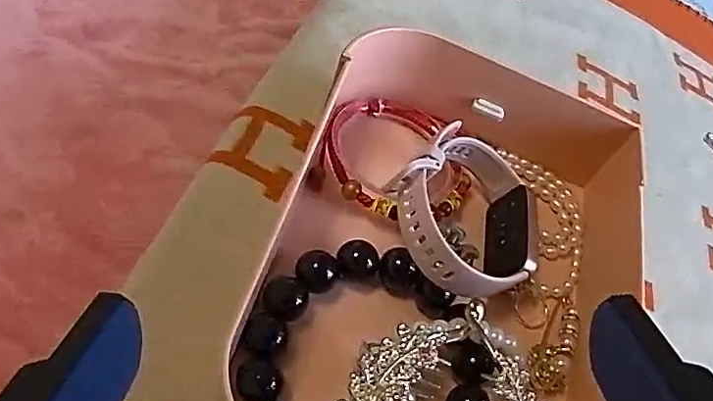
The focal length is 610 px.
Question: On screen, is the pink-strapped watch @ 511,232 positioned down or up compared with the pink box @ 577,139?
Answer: Down

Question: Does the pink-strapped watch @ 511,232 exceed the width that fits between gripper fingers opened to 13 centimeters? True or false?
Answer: False

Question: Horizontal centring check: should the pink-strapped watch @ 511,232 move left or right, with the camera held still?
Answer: Left

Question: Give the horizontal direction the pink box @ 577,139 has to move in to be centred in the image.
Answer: Left

